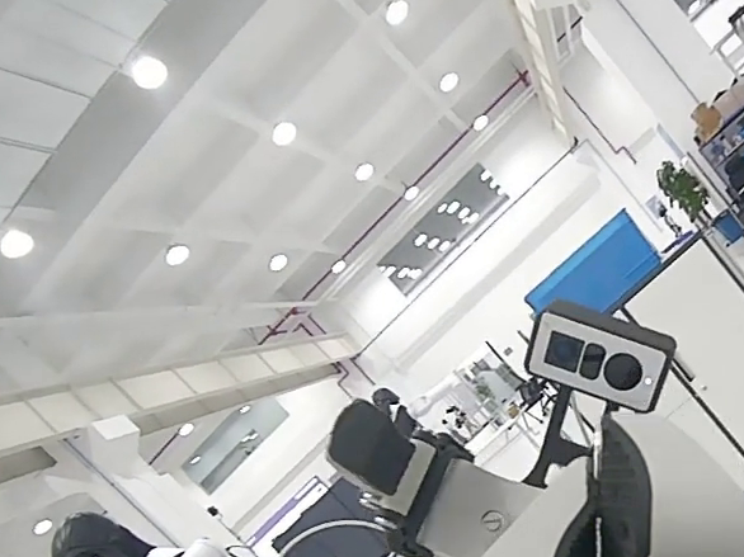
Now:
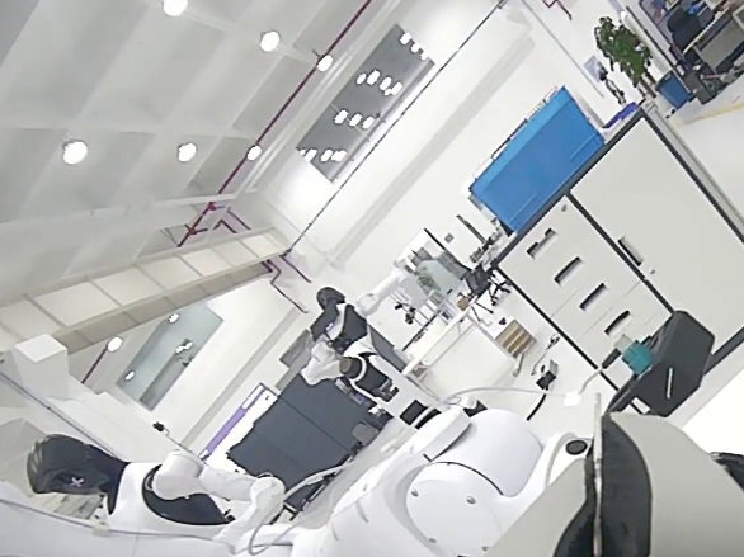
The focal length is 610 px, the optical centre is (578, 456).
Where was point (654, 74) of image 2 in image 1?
[711, 211]
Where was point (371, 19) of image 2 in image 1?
[456, 158]
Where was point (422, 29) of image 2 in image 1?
[500, 168]
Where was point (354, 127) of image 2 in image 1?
[431, 249]
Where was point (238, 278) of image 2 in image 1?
[308, 377]
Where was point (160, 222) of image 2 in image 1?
[245, 322]
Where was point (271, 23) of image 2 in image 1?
[367, 156]
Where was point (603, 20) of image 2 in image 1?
[665, 164]
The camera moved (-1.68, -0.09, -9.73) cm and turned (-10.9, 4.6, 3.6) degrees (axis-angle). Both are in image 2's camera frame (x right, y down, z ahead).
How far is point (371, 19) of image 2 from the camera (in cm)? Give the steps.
Match in image 1: (456, 158)
Lens distortion: too large to triangulate
Depth by eye ≈ 553.1 cm
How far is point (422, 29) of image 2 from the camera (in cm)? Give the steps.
Match in image 1: (500, 168)
Lens distortion: too large to triangulate
Depth by eye ≈ 563.3 cm
